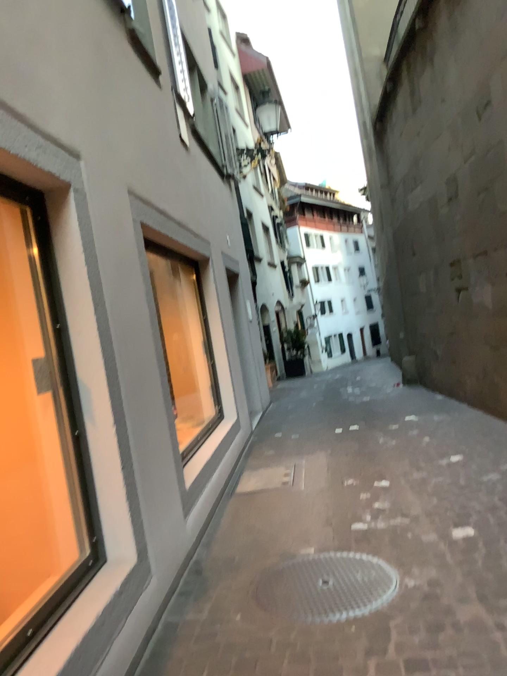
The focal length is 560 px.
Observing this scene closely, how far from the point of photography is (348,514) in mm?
3555

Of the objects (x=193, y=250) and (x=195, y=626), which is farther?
(x=193, y=250)

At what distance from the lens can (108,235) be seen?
281cm

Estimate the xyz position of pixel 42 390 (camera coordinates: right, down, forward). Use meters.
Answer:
(-0.94, 0.27, 2.51)

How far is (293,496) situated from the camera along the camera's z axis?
4055 millimetres

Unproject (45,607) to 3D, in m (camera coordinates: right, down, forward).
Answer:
(-0.73, 0.98, 1.98)

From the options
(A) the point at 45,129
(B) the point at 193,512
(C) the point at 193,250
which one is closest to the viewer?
(A) the point at 45,129

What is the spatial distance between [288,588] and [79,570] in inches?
39.8

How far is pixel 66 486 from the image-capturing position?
8.25 feet

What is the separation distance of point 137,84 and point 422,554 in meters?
3.42

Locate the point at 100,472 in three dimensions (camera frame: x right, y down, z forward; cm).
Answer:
(-68, 64, 252)

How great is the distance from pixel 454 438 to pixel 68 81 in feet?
13.2

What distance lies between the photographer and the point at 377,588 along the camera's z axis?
2.58 metres

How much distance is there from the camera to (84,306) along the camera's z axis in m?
2.51

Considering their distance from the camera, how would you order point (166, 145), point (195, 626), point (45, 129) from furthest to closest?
point (166, 145), point (195, 626), point (45, 129)

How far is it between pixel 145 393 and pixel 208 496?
143 centimetres

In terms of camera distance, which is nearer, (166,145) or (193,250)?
(166,145)

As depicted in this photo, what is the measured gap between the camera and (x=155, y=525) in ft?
9.00

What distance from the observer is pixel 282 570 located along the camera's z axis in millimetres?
2898

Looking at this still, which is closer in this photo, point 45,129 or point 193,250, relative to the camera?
point 45,129

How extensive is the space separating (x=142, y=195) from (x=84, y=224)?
1102mm

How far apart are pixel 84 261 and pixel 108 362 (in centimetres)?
46

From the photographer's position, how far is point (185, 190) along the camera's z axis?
4.97m
